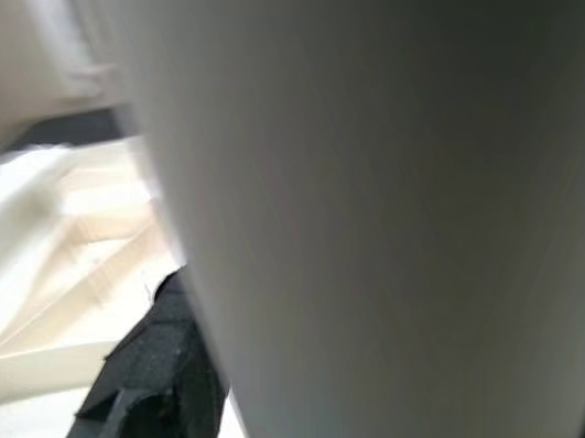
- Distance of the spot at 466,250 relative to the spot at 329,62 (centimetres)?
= 2.6
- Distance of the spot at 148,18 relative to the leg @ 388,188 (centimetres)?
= 3.1
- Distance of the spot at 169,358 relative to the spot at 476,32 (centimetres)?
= 5.6
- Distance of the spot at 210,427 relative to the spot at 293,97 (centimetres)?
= 5.4
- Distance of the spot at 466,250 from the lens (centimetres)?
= 5.0
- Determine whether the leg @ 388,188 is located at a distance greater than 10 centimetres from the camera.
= no
